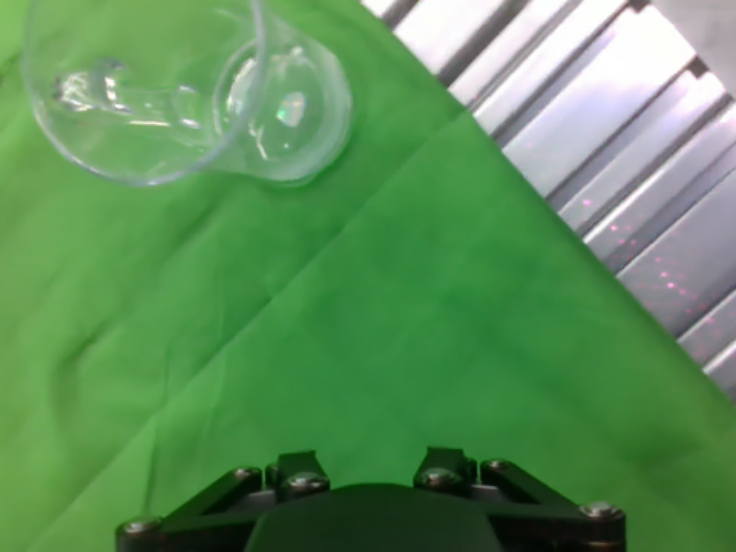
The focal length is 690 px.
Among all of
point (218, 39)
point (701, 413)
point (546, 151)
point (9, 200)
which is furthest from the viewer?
point (9, 200)

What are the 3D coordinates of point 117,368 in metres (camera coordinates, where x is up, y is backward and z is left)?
(-0.051, -0.388, 0.139)

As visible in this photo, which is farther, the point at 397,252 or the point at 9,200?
the point at 9,200

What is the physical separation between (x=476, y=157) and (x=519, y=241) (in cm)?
4.5

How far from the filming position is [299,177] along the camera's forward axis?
1.152ft

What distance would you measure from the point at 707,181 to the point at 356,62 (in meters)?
0.172

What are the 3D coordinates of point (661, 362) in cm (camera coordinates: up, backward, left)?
(-3.8, -30.3, -12.9)

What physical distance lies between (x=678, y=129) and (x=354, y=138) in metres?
0.149

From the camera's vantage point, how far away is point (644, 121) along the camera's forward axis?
1.019ft

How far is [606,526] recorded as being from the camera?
122 mm

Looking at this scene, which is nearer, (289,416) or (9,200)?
(289,416)

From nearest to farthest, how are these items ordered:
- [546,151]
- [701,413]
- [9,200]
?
[701,413], [546,151], [9,200]

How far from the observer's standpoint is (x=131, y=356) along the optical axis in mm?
385

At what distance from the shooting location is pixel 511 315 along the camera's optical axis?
0.326m

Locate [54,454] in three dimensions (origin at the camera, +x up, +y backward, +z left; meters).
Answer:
(-0.102, -0.402, 0.178)

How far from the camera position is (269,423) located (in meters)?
0.366

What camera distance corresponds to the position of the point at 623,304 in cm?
30.8

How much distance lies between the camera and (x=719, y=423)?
0.295 metres

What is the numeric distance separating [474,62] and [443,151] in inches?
1.76

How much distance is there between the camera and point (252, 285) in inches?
14.33

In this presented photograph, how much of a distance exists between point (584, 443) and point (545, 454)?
19 mm

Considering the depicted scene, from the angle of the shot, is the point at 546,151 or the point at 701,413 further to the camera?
the point at 546,151

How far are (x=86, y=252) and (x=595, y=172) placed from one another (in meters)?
0.272
